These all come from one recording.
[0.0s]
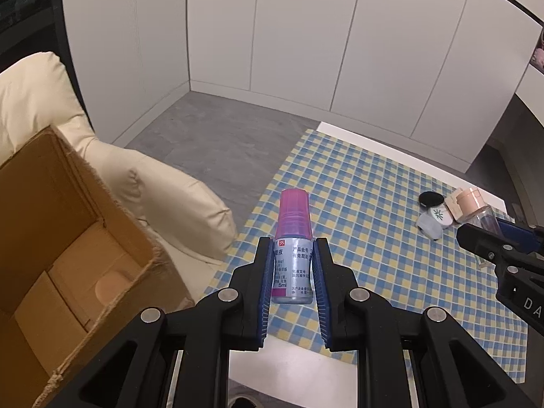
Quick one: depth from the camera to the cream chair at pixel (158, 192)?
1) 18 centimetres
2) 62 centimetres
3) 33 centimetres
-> 3
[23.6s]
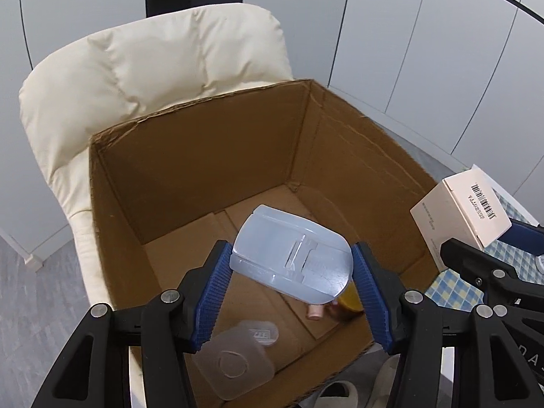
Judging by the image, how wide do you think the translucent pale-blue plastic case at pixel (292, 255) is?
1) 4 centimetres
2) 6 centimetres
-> 1
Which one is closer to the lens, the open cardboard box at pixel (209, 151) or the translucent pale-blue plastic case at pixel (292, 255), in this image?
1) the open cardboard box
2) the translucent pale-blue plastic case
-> 2
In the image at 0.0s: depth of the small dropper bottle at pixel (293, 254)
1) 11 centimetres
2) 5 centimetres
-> 1
